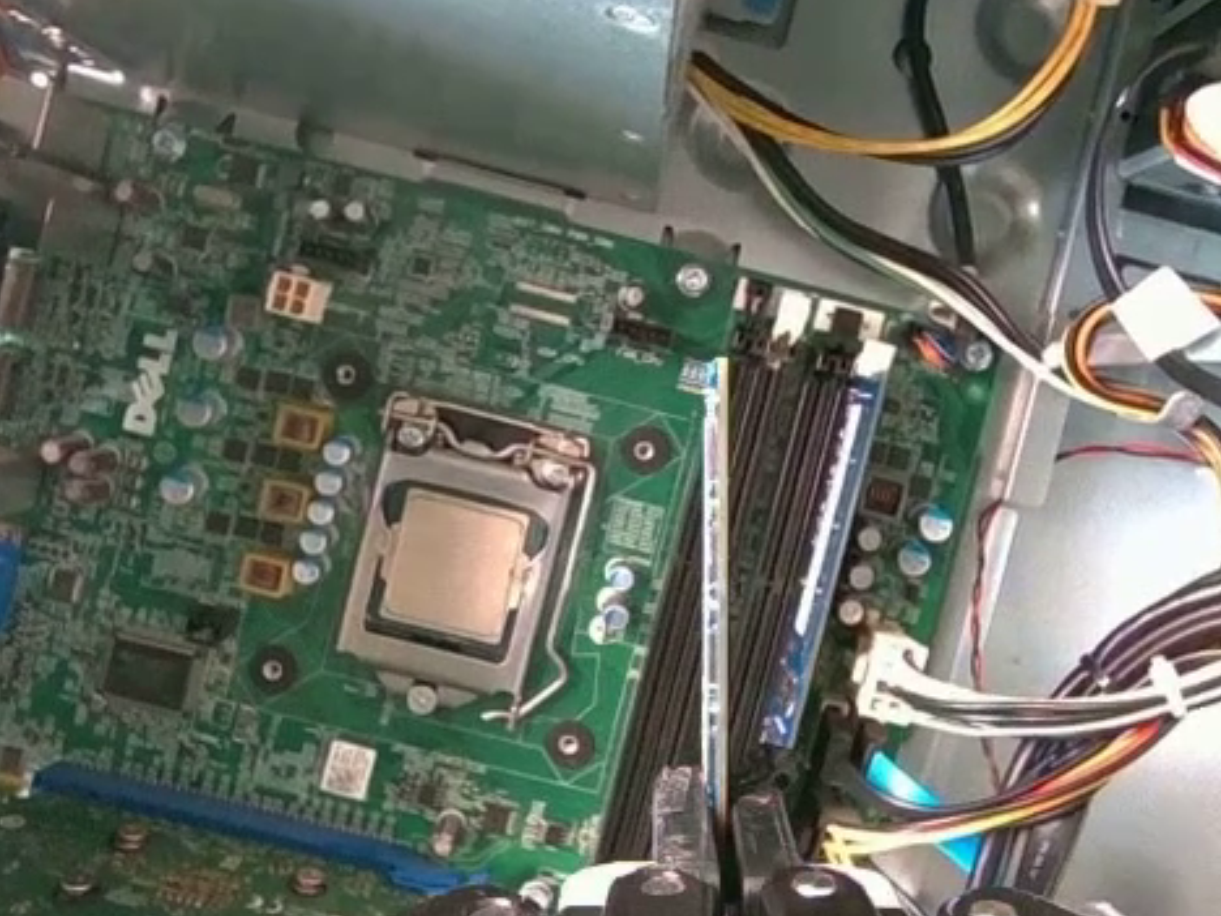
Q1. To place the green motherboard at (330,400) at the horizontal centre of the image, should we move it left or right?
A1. Right.

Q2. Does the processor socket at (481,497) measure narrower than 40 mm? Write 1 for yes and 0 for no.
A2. 0

